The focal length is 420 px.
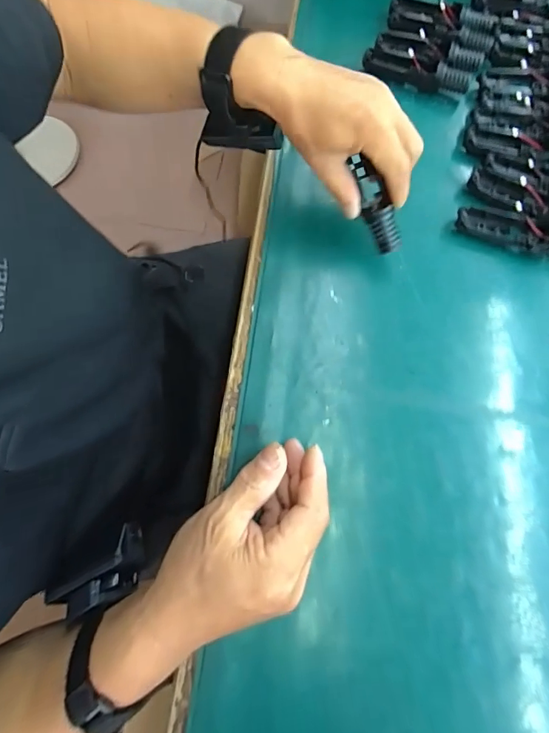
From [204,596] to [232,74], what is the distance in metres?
0.341

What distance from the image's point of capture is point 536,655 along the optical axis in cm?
34.0

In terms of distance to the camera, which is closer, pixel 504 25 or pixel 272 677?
pixel 272 677

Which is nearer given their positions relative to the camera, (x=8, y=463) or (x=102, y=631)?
(x=8, y=463)

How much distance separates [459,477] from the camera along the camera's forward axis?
0.355m

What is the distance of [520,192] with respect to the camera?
379 millimetres

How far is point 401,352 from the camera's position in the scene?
37.6 cm

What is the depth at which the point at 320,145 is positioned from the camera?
29.5cm

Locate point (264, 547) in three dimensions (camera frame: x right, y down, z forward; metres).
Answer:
(-0.005, 0.099, 0.281)

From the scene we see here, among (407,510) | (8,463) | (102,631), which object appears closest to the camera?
(8,463)

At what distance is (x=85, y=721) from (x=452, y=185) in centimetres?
50.8

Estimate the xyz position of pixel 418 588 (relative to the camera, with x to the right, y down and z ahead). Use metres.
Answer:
(0.105, 0.150, 0.343)

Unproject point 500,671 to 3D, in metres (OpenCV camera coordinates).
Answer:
(0.155, 0.197, 0.335)

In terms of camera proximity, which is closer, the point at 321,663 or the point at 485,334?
the point at 321,663

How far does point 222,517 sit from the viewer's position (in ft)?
0.938

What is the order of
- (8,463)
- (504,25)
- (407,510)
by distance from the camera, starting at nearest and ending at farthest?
(8,463), (407,510), (504,25)

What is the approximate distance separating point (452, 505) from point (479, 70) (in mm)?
452

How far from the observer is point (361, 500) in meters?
0.356

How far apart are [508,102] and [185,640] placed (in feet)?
1.811

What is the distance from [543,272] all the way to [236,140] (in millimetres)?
315

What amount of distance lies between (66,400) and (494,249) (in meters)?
0.392

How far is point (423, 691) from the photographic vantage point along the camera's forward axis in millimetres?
339

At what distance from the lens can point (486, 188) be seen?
0.386 meters
